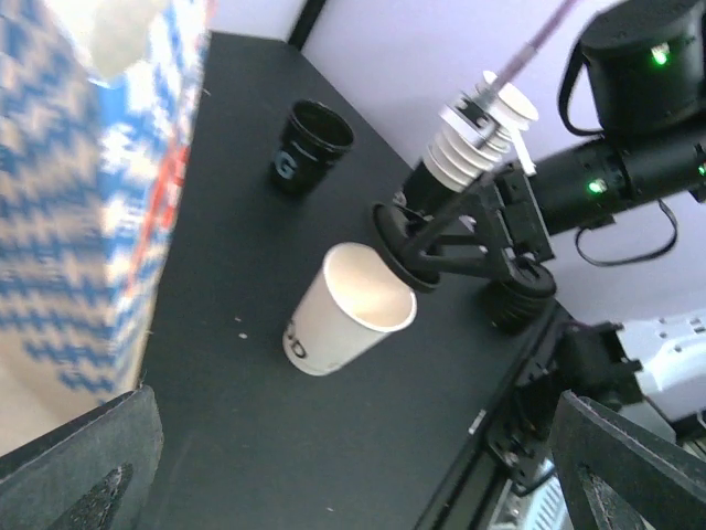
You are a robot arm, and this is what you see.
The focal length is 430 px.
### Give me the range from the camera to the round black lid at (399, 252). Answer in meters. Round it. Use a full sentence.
The round black lid at (399, 252) lies at roughly 0.33 metres from the camera.

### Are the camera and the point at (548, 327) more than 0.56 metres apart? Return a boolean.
true

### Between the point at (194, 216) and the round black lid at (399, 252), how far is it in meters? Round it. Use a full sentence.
The point at (194, 216) lies at a distance from the round black lid at (399, 252) of about 0.24 metres.

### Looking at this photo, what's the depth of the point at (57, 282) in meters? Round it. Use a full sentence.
The camera is separated from the point at (57, 282) by 0.17 metres.

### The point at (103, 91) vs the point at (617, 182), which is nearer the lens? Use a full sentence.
Of the point at (103, 91) and the point at (617, 182), the shallower in depth is the point at (103, 91).

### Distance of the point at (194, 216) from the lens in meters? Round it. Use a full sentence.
Seen from the camera, the point at (194, 216) lies at a depth of 0.45 metres.

